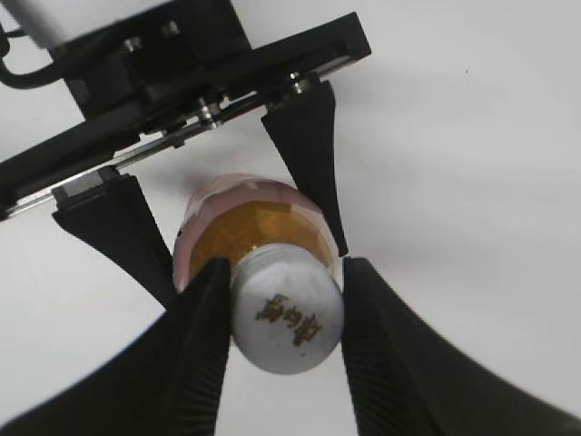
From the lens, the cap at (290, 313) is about 10.8 cm away.
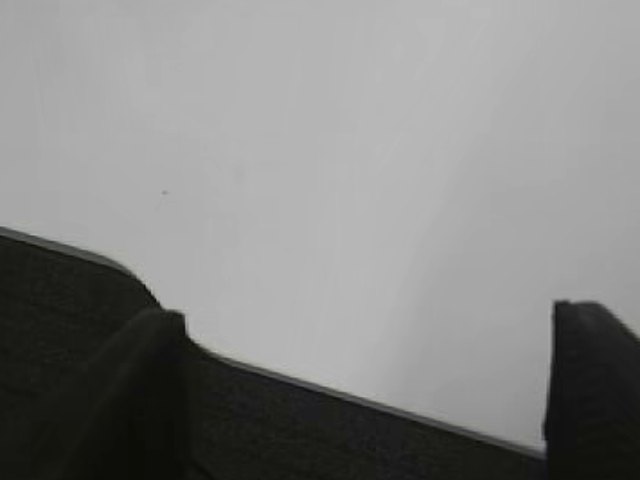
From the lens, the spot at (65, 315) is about 121.3 cm away.
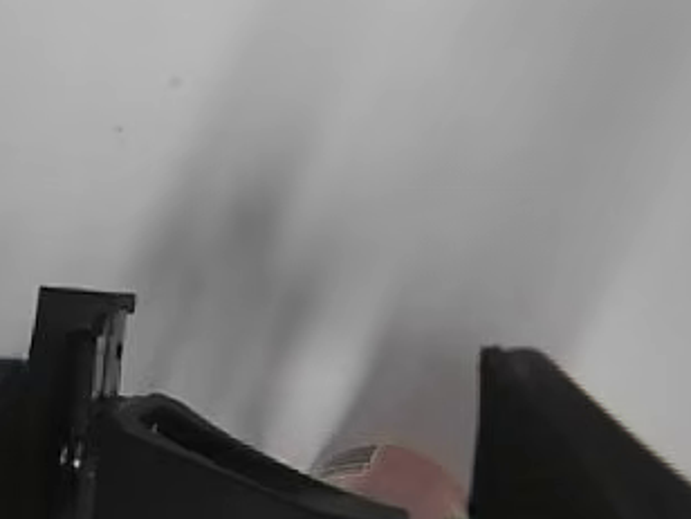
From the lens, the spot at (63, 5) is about 41.0 cm away.
